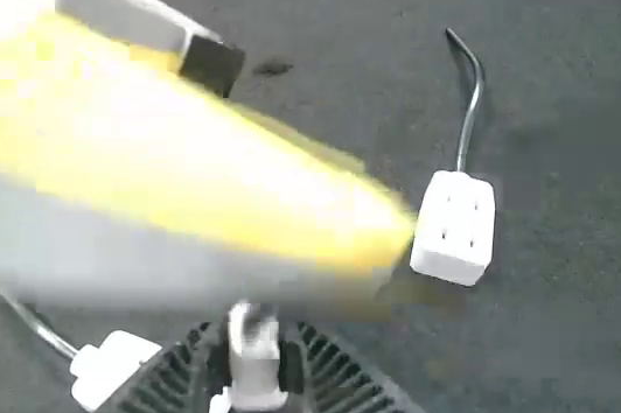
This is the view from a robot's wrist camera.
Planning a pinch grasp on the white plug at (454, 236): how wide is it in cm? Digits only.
3.2
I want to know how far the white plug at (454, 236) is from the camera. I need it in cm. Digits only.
22.4
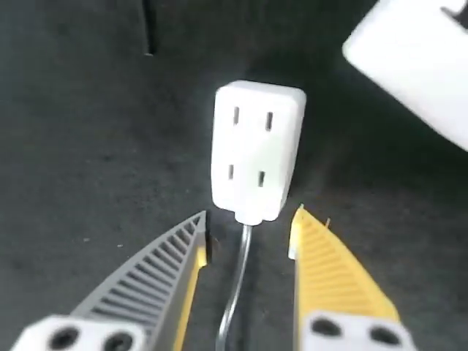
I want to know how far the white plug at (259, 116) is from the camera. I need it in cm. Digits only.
11.8
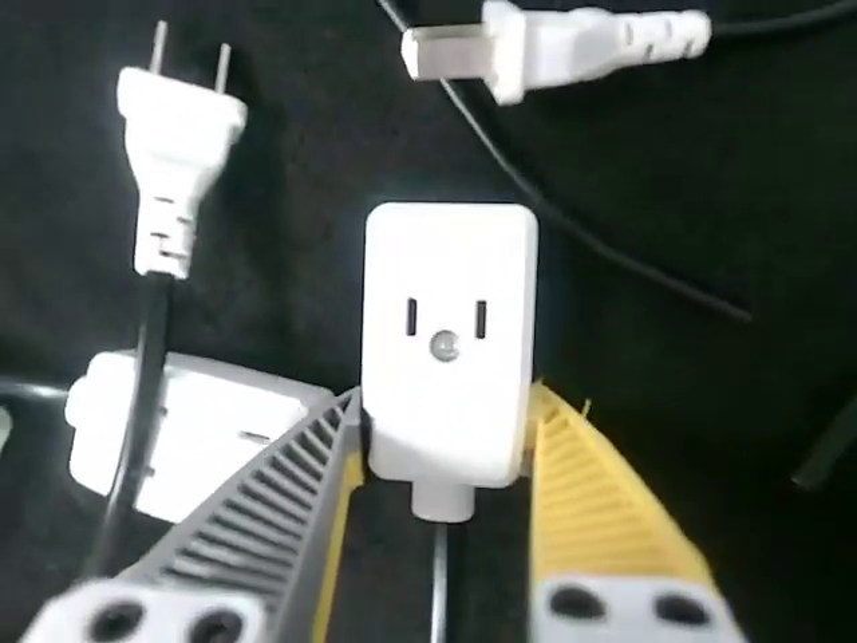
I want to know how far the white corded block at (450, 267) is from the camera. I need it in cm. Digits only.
10.7
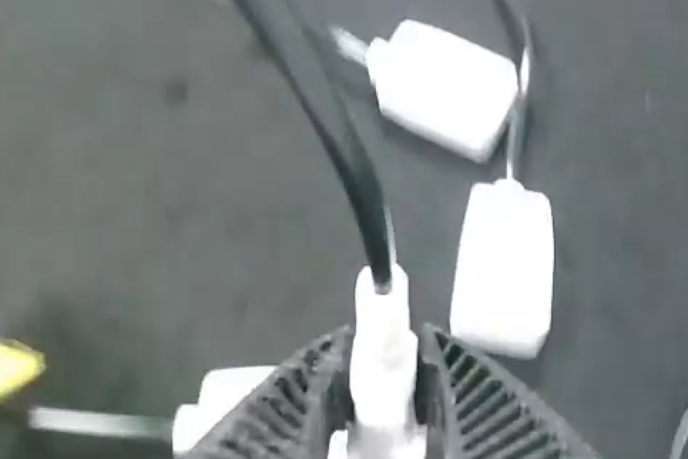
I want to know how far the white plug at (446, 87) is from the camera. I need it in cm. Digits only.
25.2
